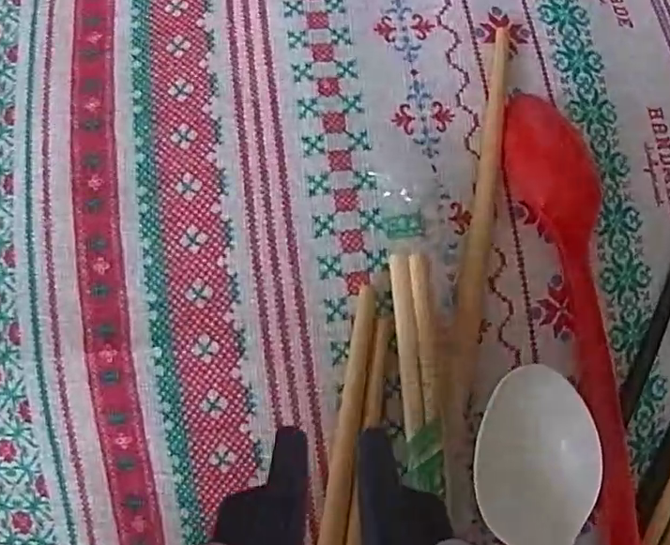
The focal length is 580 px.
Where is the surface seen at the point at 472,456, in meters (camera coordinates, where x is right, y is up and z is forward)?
(0.036, -0.048, 0.144)

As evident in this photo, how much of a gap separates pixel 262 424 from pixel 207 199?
61 mm

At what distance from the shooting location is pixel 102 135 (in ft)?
0.49

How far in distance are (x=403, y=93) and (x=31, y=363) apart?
12.8 cm

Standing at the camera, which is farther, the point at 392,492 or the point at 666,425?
the point at 666,425

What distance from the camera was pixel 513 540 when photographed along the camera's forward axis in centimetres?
13.4

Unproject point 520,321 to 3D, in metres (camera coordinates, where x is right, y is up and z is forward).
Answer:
(0.050, -0.013, 0.151)

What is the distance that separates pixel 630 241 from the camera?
0.16 m

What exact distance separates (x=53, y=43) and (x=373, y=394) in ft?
0.46

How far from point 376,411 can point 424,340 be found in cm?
2.2

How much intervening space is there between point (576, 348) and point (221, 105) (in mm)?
120

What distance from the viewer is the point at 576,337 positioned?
0.493 feet

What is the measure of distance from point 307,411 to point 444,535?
68mm

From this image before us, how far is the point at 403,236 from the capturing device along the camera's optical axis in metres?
0.15

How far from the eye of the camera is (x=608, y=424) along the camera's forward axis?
0.14 meters

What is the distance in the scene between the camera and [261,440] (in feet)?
0.47

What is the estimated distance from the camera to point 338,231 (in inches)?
5.95

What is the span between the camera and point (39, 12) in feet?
0.51

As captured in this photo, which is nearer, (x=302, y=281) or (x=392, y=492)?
(x=392, y=492)

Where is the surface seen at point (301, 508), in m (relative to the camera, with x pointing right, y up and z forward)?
(-0.006, -0.040, 0.092)
